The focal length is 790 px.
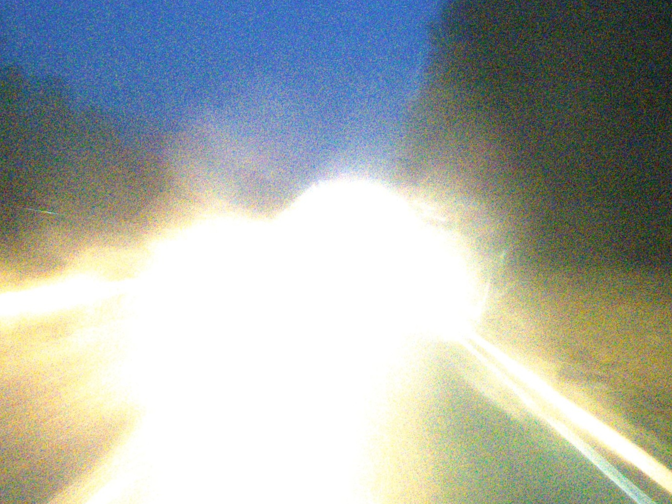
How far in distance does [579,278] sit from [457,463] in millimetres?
15834

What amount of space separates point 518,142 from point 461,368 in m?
23.7

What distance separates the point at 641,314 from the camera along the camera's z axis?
513 inches

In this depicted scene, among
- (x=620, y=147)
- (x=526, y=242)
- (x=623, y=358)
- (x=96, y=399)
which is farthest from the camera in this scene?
(x=526, y=242)

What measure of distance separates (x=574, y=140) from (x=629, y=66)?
573 centimetres

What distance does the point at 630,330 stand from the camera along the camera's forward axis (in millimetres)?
12513

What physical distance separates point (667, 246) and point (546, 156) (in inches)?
552

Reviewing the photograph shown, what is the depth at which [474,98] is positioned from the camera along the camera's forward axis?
31.3 meters

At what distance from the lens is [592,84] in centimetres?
1971

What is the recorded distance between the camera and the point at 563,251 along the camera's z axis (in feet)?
77.1

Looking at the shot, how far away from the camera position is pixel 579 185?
73.3ft

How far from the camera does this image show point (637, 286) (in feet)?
51.1

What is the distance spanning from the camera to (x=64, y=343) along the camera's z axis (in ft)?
45.6

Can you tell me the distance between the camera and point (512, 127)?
32383 mm

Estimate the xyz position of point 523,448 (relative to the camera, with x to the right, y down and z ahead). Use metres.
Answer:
(1.53, 1.54, 6.41)

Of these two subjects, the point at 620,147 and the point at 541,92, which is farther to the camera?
the point at 541,92

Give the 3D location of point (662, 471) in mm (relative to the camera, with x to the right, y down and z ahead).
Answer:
(2398, 1537, 5662)

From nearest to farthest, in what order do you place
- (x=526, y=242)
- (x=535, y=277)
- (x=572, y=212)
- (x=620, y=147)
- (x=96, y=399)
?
(x=96, y=399) < (x=620, y=147) < (x=572, y=212) < (x=535, y=277) < (x=526, y=242)

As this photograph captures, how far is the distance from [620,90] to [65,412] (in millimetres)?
17790

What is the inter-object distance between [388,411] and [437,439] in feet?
4.23

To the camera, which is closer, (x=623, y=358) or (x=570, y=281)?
(x=623, y=358)

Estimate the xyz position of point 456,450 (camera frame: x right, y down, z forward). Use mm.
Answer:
(962, 1513, 6262)
